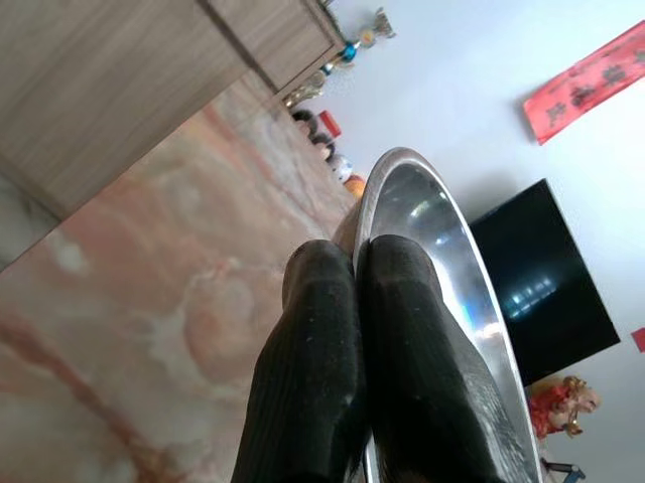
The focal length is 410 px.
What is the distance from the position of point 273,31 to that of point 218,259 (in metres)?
0.705

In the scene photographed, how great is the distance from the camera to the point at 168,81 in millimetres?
872

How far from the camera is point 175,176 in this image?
300 mm

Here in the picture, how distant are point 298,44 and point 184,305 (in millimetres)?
759

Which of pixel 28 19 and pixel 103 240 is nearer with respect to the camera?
pixel 103 240

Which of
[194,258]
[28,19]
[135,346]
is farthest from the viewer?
[28,19]

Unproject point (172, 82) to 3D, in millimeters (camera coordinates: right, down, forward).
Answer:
(-331, -347, 874)

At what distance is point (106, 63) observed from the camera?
855mm

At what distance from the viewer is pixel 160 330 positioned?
0.661ft

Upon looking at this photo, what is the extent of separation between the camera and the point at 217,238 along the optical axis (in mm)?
295

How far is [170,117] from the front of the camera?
2.995 ft

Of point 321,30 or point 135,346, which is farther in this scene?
point 321,30

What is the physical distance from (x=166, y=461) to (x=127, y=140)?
929 mm

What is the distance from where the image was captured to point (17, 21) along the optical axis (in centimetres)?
81.9

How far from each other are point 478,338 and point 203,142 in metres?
0.283

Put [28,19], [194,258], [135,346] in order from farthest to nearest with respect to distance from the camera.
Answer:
[28,19]
[194,258]
[135,346]

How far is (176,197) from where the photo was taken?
0.926 feet

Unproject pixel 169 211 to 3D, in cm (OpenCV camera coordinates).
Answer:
(-10.2, -2.0, 26.5)

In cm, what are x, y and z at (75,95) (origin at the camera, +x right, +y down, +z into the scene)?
(-55.0, -32.4, 88.6)

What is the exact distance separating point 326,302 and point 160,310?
0.167m

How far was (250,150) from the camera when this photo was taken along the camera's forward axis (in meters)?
0.467

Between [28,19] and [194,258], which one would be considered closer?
[194,258]

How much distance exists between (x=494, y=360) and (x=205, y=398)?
6.15 inches
